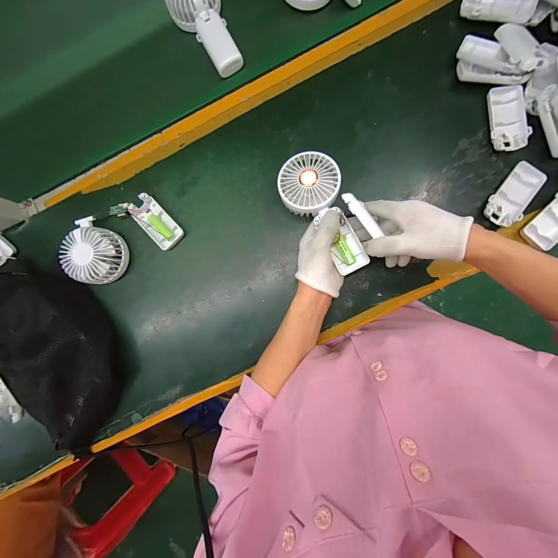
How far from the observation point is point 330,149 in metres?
0.38

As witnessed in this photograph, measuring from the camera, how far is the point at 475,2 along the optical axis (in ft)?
1.18

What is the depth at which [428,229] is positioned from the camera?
0.888 feet

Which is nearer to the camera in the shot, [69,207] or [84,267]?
[84,267]

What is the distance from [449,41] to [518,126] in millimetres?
169

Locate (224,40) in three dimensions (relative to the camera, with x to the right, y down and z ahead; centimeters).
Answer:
(-8.7, -38.2, 37.8)

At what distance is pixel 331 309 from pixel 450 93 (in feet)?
1.26

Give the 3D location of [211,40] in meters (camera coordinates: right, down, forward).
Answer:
(-0.109, -0.383, 0.379)

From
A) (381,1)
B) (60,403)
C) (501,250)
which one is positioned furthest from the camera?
(381,1)

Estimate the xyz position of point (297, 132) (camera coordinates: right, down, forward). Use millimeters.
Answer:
(29, -237, 381)

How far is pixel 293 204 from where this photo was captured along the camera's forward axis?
331 mm

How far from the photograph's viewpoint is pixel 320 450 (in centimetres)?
21.4

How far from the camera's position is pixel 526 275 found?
0.25 m

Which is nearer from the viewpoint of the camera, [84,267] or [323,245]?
[323,245]

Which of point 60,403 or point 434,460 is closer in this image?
point 434,460

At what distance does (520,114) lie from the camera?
34.8 cm

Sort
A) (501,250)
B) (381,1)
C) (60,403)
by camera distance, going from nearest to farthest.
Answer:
(501,250)
(60,403)
(381,1)

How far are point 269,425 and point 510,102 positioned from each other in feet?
1.86

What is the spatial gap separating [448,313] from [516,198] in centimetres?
82.2

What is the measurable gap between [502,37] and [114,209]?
642mm

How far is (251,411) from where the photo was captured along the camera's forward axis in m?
0.30

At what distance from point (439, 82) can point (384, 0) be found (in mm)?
167

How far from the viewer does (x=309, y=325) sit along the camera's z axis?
31.7 cm
